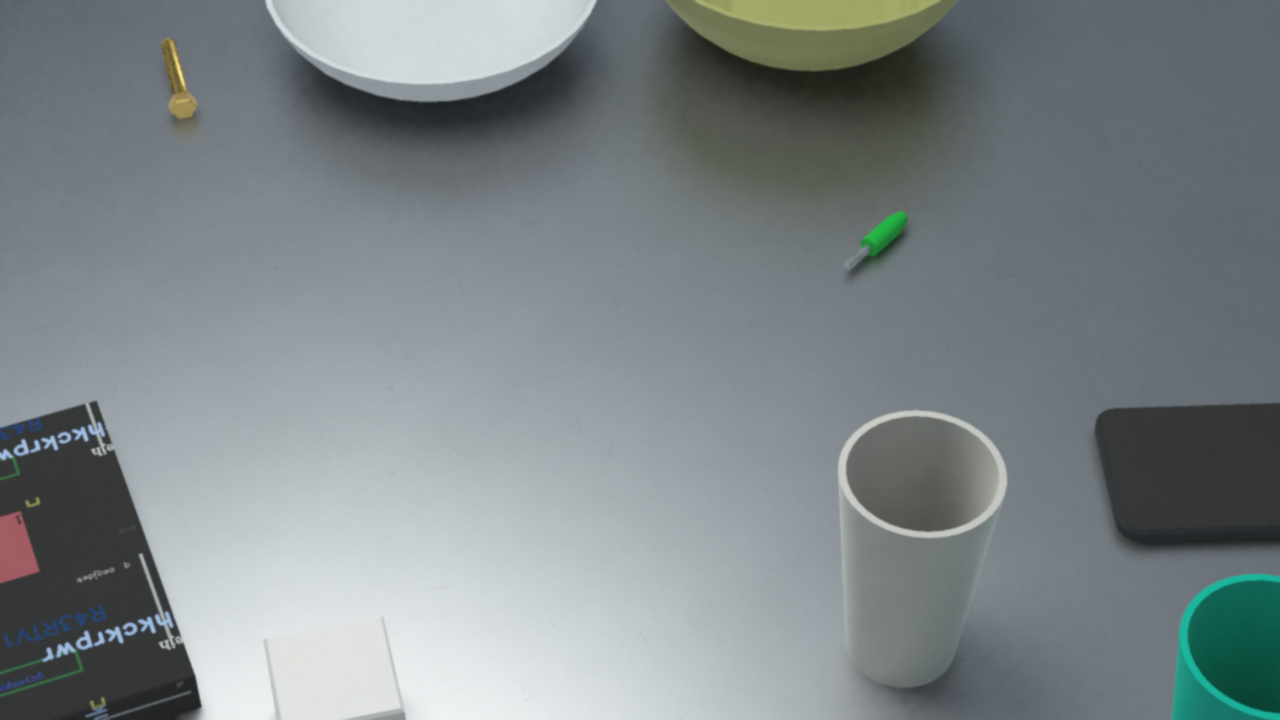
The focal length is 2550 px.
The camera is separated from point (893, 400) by 1.19 m.
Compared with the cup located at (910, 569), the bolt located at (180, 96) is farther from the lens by 0.31 m.
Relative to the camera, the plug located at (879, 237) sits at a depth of 1.25 m.
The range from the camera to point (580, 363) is 1.21 m.
